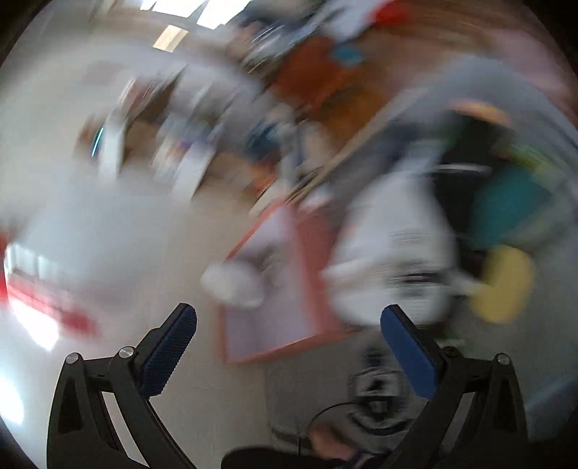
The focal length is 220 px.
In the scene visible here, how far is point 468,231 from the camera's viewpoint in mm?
221

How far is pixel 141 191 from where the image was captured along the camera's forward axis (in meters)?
0.687

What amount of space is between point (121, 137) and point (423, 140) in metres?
0.828

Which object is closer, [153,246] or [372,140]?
[372,140]

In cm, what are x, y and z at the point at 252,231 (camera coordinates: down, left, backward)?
(-1.8, 7.9, -51.8)

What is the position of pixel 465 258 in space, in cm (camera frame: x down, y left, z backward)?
(2.7, -23.7, -21.9)

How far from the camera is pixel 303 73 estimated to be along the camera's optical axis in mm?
1052

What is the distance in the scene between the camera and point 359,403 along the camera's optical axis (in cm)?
29.5

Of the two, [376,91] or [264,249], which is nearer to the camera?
[264,249]

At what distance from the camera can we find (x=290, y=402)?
1.415 feet

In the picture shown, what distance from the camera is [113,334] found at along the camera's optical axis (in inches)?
16.29

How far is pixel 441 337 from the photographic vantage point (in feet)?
0.730

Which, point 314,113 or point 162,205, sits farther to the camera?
point 314,113

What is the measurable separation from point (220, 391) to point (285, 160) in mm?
906

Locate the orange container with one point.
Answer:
[310,253]

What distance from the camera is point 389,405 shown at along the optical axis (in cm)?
24.8

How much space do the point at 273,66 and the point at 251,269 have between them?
3.727ft

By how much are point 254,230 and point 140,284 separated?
0.386 meters
